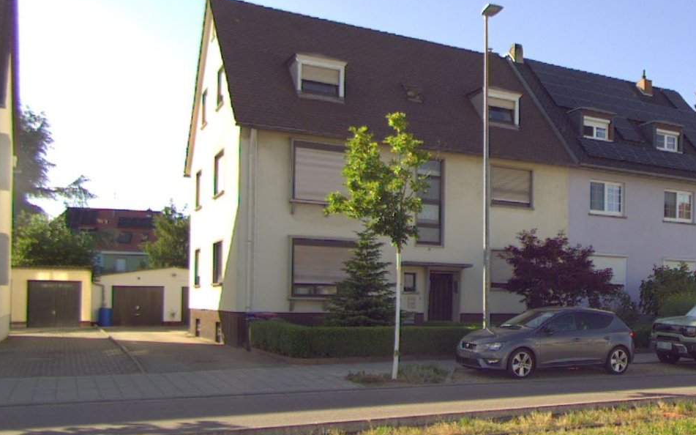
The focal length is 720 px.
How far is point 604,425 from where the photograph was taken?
781 centimetres

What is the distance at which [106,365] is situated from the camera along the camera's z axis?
15.8 metres

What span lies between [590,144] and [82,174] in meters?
42.6

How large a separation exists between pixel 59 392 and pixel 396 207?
6.23 meters

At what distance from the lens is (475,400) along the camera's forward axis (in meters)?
10.2

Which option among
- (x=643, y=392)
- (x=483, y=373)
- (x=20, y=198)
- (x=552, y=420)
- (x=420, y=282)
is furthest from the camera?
(x=20, y=198)

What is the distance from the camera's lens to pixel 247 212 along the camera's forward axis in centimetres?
2265

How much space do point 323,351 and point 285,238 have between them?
6.25 meters

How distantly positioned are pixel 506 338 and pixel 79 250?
33884mm

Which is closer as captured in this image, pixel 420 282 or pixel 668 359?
pixel 668 359

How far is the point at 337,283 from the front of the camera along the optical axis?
23.3m

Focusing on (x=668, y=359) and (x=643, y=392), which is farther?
(x=668, y=359)

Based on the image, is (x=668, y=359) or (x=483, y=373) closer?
(x=483, y=373)

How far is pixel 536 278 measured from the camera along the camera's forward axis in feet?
69.7

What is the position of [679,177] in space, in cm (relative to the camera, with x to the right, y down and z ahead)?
(1399, -173, 2897)

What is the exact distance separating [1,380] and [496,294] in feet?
53.8

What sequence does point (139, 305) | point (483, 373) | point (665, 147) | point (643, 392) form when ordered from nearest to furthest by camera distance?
point (643, 392) → point (483, 373) → point (665, 147) → point (139, 305)

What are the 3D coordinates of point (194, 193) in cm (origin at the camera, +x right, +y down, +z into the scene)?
(-589, -83, 3022)

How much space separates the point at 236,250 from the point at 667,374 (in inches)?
521

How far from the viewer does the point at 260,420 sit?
29.2 feet

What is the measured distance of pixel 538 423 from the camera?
795 cm

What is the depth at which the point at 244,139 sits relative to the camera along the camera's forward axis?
22.8 meters

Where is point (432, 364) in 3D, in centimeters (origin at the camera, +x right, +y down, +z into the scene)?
(171, 285, 1444)
